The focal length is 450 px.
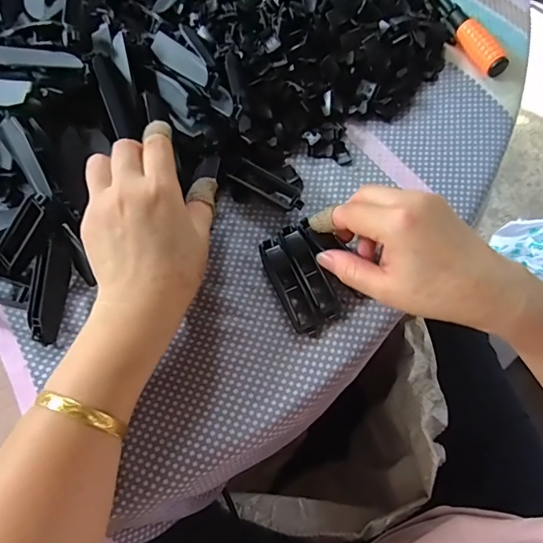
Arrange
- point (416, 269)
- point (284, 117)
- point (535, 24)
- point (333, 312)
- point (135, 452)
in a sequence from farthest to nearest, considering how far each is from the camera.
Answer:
point (535, 24) > point (284, 117) > point (333, 312) > point (135, 452) > point (416, 269)

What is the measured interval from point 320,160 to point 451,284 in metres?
0.163

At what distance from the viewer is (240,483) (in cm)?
59.9

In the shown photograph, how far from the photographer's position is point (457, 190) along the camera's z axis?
35.4 cm

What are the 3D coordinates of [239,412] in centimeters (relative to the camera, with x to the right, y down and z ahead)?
(-2.1, 9.3, 29.3)

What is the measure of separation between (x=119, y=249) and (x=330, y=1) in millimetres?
273

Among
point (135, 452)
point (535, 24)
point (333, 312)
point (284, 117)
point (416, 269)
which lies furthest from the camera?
point (535, 24)

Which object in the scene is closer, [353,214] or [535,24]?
[353,214]

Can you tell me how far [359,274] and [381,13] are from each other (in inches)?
9.41

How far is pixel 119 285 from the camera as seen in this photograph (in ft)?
0.874

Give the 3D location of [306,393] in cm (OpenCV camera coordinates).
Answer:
(2.4, 8.2, 29.8)

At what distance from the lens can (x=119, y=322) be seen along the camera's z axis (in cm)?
26.1

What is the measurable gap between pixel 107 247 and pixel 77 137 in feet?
0.352

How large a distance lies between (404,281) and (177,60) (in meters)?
0.234

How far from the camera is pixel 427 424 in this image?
0.493m

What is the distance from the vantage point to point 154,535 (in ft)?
1.122

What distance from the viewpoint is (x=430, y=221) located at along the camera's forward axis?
0.841 ft

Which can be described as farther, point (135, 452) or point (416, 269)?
point (135, 452)

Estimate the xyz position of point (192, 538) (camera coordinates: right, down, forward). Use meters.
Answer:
(-0.082, 0.277, 0.460)

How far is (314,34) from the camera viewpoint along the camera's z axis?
0.368 metres

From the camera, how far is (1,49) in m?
0.321

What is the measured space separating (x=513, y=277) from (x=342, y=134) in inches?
7.24

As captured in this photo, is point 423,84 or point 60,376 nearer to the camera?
point 60,376
